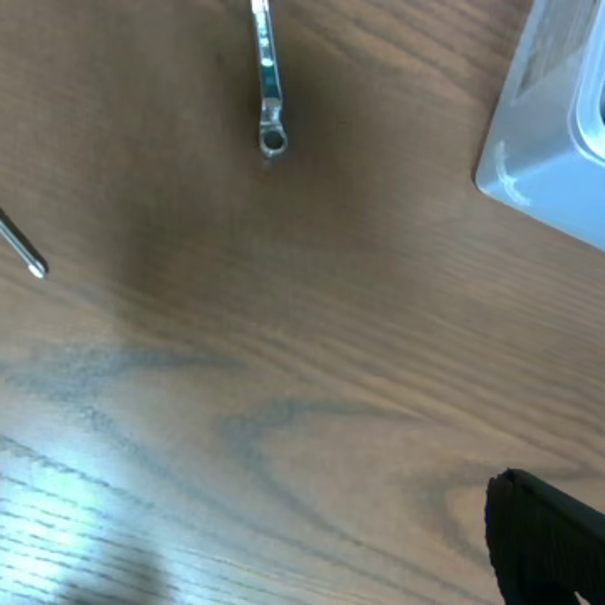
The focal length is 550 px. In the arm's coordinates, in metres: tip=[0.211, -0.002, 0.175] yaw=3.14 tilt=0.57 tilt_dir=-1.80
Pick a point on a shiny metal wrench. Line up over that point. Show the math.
Shiny metal wrench: pixel (271, 131)
Where the gripper would land: (166, 403)
Offset right in the picture ≈ 0.052 m
Offset up in the picture ≈ 0.144 m
Picture right, in the arm's axes = (cos(yaw), sin(yaw)) = (cos(3.14), sin(3.14)) = (-1.000, 0.002)
Picture up, in the arm's axes = (-sin(yaw), cos(yaw)) = (-0.002, -1.000)
Move = offset right · picture right + offset up · picture up = 0.052 · (-1.000, 0.002) + 0.144 · (-0.002, -1.000) = (-0.052, -0.144) m
Goal = tip + move = (0.211, -0.002) + (-0.052, -0.144) = (0.159, -0.146) m
Length of the move = √((-0.052)² + (-0.144)²) = 0.153 m
Lined up to begin with (within 0.02 m)? 0.153 ≥ 0.02, so no
